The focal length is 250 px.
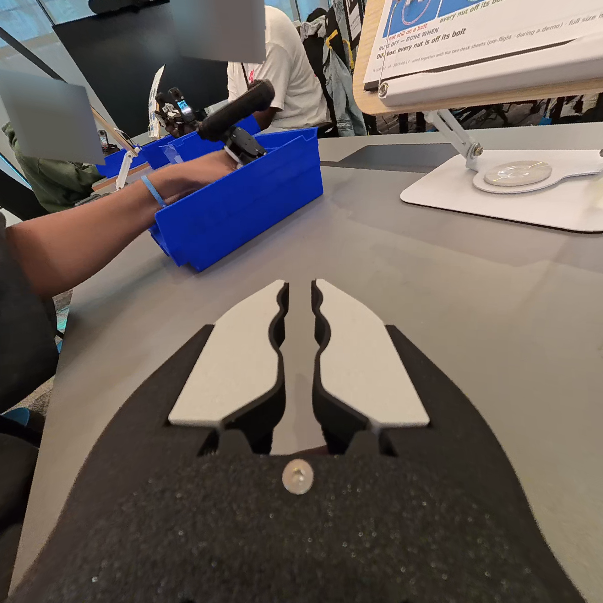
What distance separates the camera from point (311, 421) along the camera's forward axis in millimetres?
176

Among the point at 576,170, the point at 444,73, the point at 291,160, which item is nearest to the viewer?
the point at 444,73

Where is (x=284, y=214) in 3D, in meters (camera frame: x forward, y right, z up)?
(0.432, -0.029, 0.148)

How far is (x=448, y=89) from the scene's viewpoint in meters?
0.214

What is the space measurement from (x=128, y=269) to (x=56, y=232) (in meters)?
0.137

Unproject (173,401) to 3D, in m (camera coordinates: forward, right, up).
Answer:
(0.067, -0.034, -0.026)

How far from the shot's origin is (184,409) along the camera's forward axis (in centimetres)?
6.5

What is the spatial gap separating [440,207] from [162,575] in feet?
1.215

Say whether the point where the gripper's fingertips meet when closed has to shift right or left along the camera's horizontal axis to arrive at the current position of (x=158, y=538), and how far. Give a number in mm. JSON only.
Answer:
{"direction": "left", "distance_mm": 23}

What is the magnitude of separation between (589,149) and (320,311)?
1.409ft

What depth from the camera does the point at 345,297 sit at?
0.110 meters

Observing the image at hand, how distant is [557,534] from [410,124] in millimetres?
3612

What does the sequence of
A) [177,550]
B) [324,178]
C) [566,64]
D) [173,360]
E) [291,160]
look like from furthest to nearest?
[324,178], [291,160], [566,64], [173,360], [177,550]

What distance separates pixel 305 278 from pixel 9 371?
1.202 ft

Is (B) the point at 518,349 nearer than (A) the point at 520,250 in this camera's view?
Yes

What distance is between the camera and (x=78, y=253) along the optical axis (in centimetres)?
36.7

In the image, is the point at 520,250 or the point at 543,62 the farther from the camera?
the point at 520,250

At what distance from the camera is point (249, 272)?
0.344m

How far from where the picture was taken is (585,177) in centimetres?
26.9

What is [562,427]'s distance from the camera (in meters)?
0.134

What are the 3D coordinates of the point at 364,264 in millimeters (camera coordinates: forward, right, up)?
(282, 70, 41)

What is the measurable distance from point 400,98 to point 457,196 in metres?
0.137

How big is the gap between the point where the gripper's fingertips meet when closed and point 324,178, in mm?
456

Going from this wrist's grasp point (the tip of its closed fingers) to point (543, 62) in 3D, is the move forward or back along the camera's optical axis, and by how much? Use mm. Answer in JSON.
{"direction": "forward", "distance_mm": 20}

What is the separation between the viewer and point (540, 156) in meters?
0.322

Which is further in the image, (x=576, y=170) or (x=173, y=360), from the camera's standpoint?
(x=576, y=170)

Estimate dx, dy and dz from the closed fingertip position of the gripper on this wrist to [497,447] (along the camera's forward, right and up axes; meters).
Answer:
(-0.085, 0.045, -0.043)
